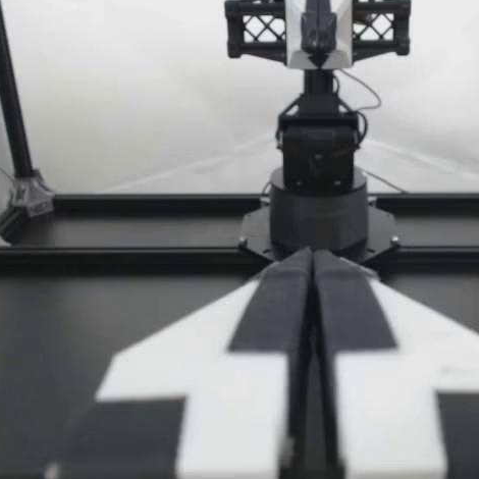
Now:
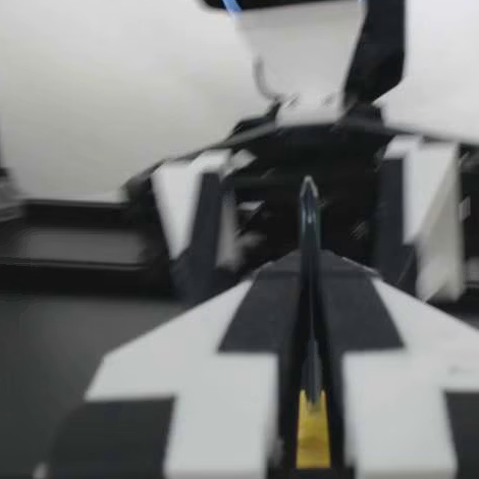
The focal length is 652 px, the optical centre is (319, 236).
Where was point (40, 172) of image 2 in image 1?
[64, 170]
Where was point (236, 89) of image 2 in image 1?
[230, 87]
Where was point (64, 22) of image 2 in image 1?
[77, 39]
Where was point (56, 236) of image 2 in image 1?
[85, 226]
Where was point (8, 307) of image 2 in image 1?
[56, 287]
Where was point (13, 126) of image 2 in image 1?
[39, 132]
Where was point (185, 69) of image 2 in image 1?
[185, 73]
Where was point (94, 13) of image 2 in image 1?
[102, 30]
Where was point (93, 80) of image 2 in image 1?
[105, 87]
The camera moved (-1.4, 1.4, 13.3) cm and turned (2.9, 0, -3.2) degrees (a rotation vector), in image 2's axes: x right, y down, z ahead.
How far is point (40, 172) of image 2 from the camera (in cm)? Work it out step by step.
Same point in image 1: (64, 170)
Lens distortion: small
Corrected for the turn = (64, 170) rotated by (-2.9, 0, 3.2) degrees = (68, 189)
Disparity in x = 68 - 40 = 28 px
Pixels from centre = 68 - 319 = -251 px
Depth = (focal length * move right - pixels from centre * move ahead) / disparity = (652 * (-1.4) - (-251) * 13.3) / 28 = (-912.8 - (-3338.3)) / 28 = 2425.5 / 28 = 86.6 cm
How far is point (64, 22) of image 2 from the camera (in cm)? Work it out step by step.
Same point in image 1: (77, 39)
Lens distortion: small
Corrected for the turn = (77, 39) rotated by (-2.9, 0, 3.2) degrees = (91, 62)
Disparity in y = 62 - 22 = 40 px
Pixels from centre = 62 - 236 = -174 px
Depth = (focal length * move down - pixels from centre * move ahead) / disparity = (652 * 1.4 - (-174) * 13.3) / 40 = (912.8 - (-2314.2)) / 40 = 3227 / 40 = 80.7 cm
